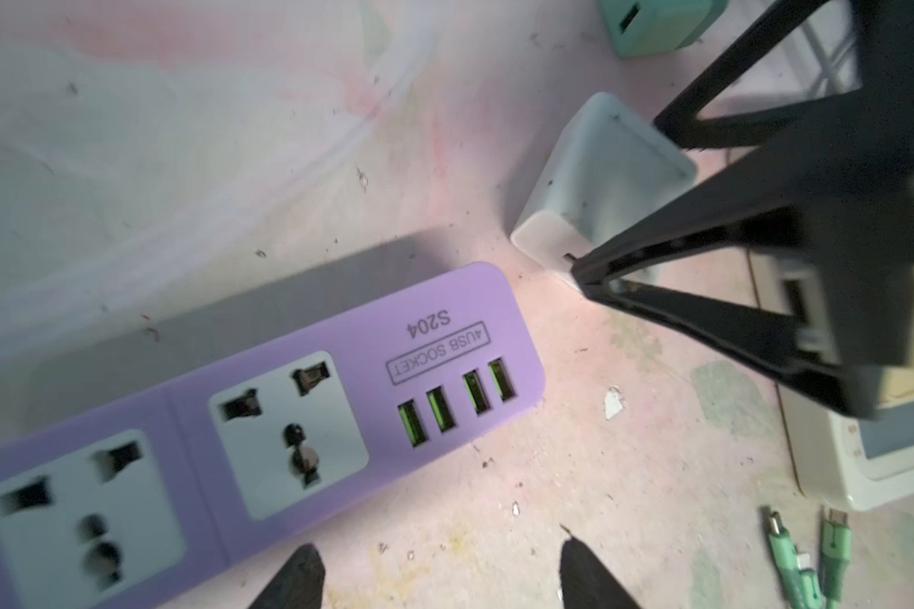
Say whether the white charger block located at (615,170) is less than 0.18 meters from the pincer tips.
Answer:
yes
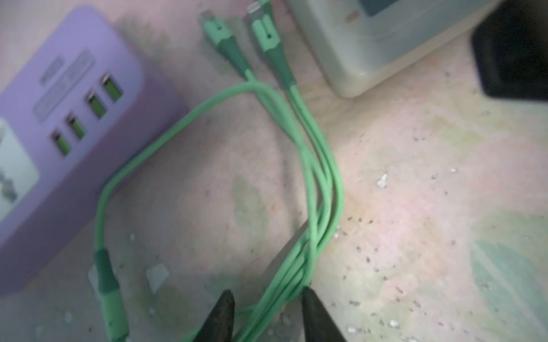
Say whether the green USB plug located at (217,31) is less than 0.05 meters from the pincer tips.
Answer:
no
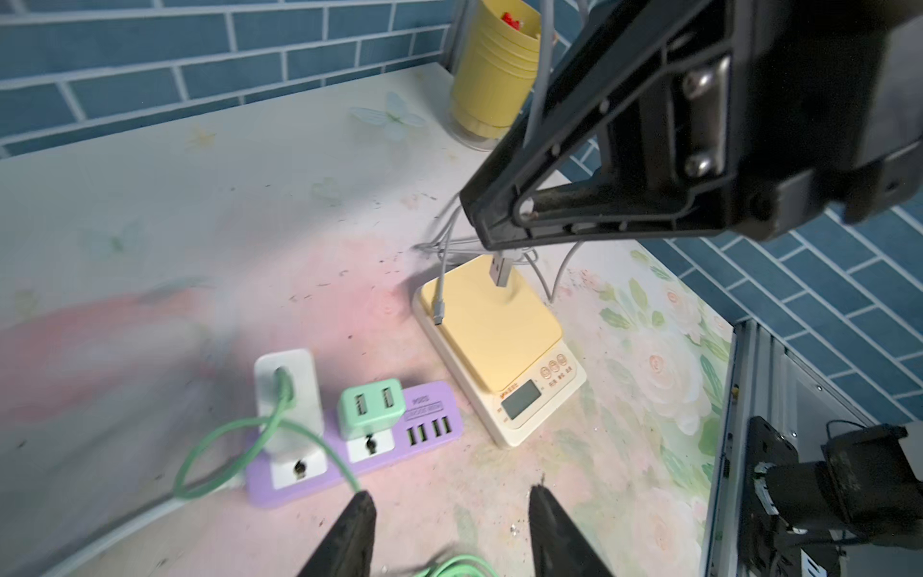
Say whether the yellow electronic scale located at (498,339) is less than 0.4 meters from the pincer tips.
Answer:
yes
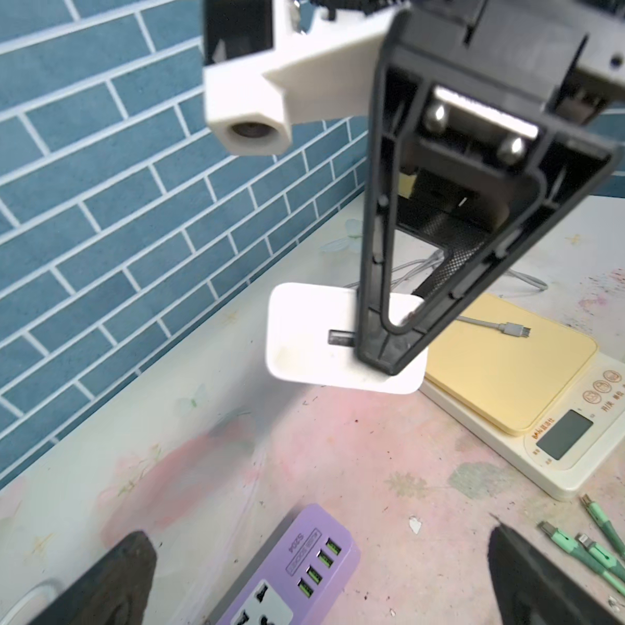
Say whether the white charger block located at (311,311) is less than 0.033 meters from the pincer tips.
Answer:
no
